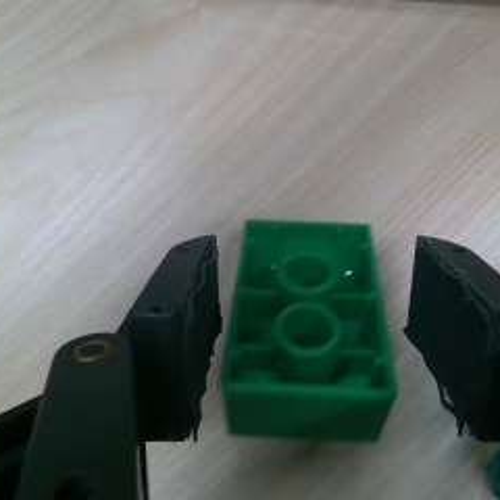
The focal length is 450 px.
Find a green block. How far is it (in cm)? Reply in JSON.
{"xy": [307, 380], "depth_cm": 8.0}
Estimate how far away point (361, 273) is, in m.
0.09
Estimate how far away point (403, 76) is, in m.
0.13
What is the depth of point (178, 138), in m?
0.13
